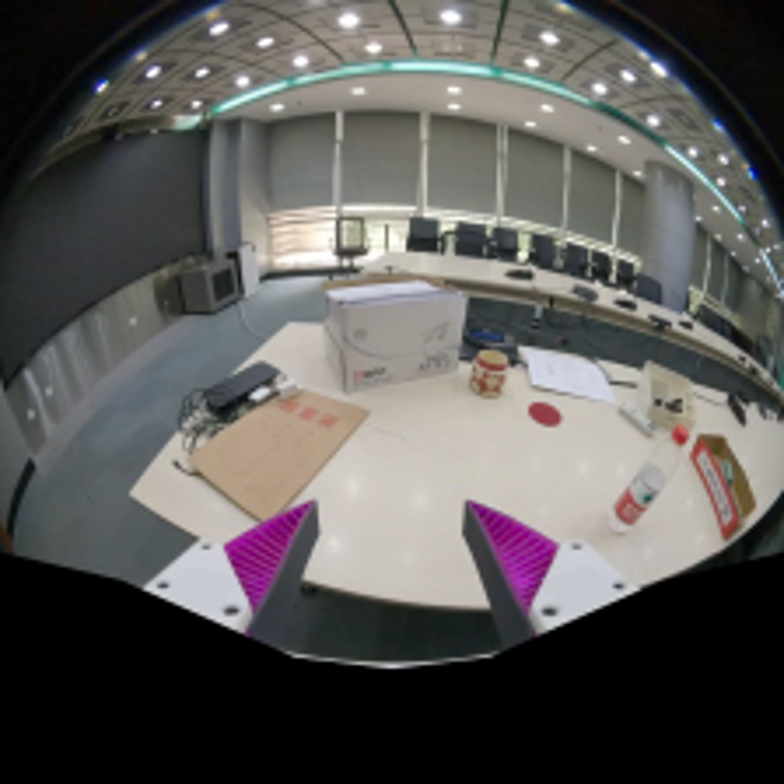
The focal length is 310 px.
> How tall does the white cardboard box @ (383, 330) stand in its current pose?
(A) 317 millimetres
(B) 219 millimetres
(B)
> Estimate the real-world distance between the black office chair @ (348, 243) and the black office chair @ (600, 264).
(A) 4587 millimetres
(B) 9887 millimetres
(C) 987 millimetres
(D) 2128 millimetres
(A)
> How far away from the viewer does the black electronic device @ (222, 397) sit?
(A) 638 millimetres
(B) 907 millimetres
(A)
